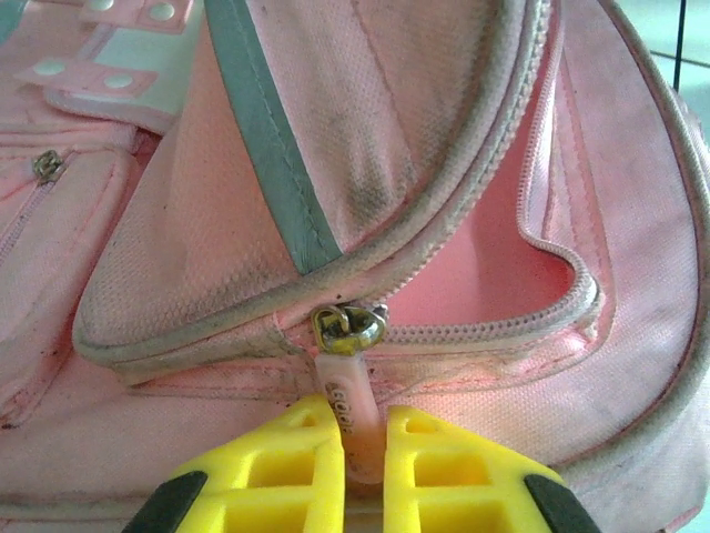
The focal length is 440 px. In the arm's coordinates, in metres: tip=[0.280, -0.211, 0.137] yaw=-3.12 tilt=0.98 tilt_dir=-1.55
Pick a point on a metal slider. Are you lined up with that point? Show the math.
Metal slider: pixel (348, 328)
Where the gripper would land if lowered straight down: (359, 428)
Gap right in the picture ~ -0.002 m
Gap up in the picture ~ 0.014 m
Picture right, in the arm's axes = (cos(yaw), sin(yaw)) = (cos(-3.12), sin(-3.12)) = (-1.000, -0.022)
Picture up, in the arm's axes = (-sin(yaw), cos(yaw)) = (0.022, -1.000)
Move = gap right * picture right + gap up * picture up = -0.002 * (-1.000, -0.022) + 0.014 * (0.022, -1.000) = (0.002, -0.014) m
Goal = tip + move = (0.280, -0.211) + (0.002, -0.014) = (0.282, -0.225) m
Distance to move = sqrt(0.002**2 + (-0.014)**2) = 0.014 m
Lined up (within 0.02 m)? 0.014 < 0.02, so yes
